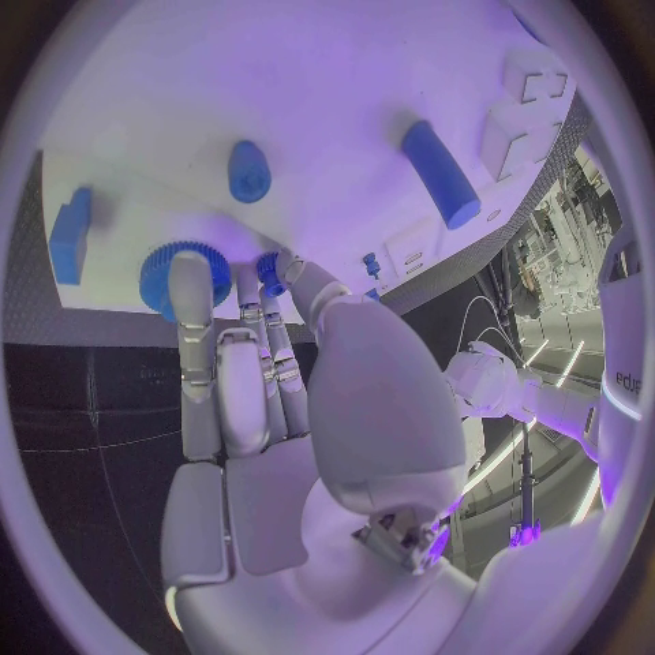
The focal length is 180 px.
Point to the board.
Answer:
(341, 96)

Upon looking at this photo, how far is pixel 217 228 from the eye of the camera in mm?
83

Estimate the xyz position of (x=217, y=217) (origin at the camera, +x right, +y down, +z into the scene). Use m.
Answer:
(-0.052, -0.044, 0.077)

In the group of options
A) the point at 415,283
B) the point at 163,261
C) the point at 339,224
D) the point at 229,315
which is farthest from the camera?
the point at 415,283

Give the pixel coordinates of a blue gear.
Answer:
(156, 283)

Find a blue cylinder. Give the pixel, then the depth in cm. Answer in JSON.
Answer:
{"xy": [440, 172], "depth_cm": 5.1}

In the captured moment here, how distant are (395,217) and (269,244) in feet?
0.320

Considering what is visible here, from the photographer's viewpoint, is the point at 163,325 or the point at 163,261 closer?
the point at 163,261

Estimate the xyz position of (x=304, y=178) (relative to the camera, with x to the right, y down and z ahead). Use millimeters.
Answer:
(-7, -49, 66)

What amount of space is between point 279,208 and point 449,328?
0.829 metres

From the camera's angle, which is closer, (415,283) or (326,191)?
(326,191)

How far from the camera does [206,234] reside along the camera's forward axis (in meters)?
0.083

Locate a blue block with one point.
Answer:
(68, 236)

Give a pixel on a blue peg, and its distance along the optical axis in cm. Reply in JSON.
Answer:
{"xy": [250, 169], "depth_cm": 4.2}

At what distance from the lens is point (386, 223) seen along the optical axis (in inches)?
5.25

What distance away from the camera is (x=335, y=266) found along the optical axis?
16.5 cm

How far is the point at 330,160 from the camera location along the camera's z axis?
6.1 centimetres

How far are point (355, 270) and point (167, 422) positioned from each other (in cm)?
72.5

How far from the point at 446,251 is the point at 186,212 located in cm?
29.4

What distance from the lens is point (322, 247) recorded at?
12.7cm

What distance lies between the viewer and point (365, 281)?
233 millimetres

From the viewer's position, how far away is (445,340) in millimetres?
696
